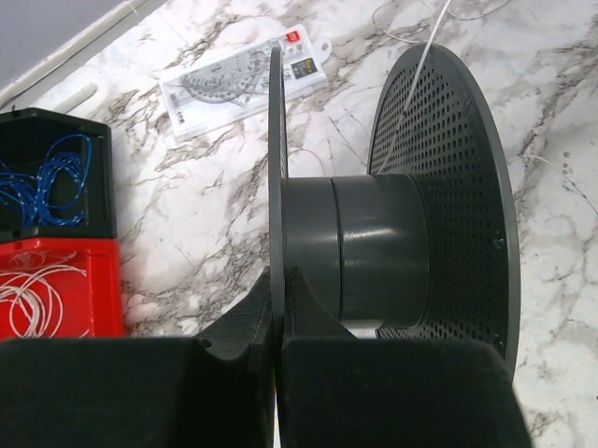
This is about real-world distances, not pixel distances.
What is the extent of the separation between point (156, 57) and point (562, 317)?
50.6 cm

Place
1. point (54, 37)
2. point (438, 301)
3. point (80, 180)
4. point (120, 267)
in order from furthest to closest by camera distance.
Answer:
point (54, 37)
point (120, 267)
point (80, 180)
point (438, 301)

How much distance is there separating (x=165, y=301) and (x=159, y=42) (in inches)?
11.71

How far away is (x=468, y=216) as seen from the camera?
5.06 inches

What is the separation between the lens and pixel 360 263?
0.157m

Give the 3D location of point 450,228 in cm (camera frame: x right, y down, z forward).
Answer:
(5.7, 0.0, 14.0)

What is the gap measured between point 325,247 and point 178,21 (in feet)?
1.312

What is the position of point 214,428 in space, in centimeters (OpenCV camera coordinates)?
(-1.1, 2.5, 4.5)

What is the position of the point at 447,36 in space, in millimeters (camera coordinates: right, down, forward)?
(159, -211, 399)

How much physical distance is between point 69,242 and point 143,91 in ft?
0.628

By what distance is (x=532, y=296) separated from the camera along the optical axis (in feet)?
1.134

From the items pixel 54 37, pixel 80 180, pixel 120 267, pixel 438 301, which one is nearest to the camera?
pixel 438 301

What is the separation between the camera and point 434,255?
153 mm

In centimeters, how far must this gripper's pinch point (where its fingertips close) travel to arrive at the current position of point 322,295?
1.9

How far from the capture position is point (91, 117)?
41.1 cm

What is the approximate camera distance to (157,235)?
1.249ft

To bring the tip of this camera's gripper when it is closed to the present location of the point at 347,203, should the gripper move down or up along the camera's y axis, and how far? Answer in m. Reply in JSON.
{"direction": "up", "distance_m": 0.030}

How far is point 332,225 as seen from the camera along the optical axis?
0.518ft

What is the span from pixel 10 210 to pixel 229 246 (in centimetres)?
23.9

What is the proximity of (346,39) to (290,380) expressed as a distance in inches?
17.32

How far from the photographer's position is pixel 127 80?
0.416 metres

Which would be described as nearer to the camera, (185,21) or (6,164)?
(6,164)

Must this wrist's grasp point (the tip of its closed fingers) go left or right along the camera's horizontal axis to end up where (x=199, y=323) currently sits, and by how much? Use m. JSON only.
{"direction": "left", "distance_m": 0.095}

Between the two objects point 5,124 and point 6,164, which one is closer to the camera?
point 5,124

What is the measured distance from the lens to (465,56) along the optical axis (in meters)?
0.393

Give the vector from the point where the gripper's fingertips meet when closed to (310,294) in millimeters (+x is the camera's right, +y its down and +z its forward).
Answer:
(9, 1, -40)

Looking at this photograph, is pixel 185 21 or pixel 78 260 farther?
pixel 185 21
